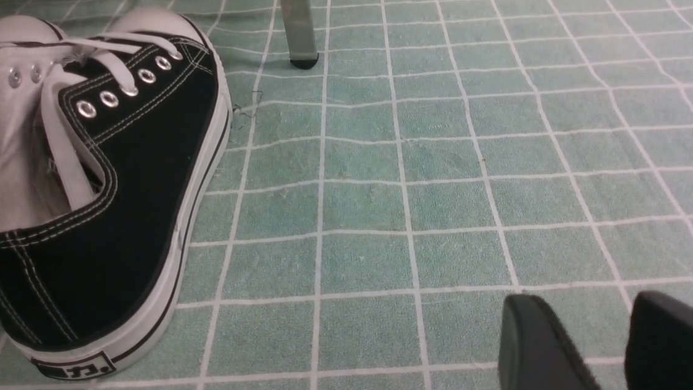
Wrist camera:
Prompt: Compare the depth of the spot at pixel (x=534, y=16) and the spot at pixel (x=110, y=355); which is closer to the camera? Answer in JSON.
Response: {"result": "spot at pixel (x=110, y=355)"}

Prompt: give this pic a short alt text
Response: black and white sneaker on a green tiled floor

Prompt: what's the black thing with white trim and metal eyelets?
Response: it's a black canvas sneaker with white laces.

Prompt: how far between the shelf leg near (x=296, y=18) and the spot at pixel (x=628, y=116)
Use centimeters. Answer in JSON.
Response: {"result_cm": 24.3}

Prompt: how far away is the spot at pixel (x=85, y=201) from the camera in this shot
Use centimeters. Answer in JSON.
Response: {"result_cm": 25.1}

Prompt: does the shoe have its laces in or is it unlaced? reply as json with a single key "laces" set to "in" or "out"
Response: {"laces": "in"}

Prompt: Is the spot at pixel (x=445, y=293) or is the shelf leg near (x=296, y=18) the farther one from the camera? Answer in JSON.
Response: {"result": "shelf leg near (x=296, y=18)"}

